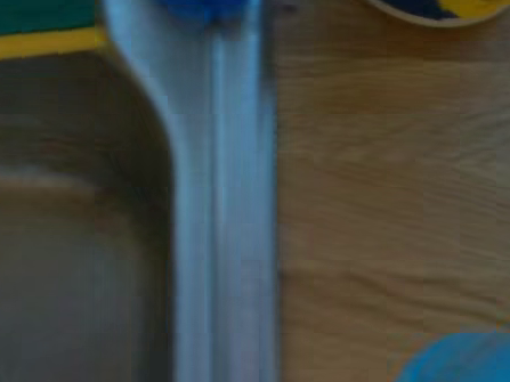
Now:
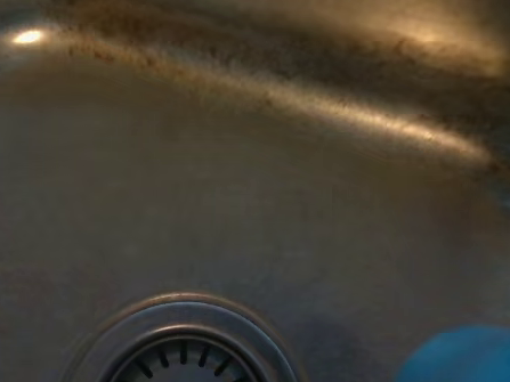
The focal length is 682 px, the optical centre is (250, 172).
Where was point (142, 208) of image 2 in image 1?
out of view
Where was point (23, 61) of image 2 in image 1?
out of view
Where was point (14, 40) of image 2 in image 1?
out of view
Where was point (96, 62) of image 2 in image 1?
out of view
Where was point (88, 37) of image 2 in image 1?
out of view
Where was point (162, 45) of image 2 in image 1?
out of view
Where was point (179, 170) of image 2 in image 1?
out of view
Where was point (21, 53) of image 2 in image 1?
out of view
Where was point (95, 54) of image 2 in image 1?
out of view
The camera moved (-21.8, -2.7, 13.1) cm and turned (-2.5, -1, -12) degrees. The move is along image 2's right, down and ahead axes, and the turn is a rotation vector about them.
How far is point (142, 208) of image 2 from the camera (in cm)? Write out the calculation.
In image 1: out of view, so can't triangulate
Depth by eye ≈ 34.4 cm
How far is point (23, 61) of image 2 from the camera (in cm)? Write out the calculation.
In image 1: out of view, so can't triangulate
Depth by eye ≈ 36.1 cm
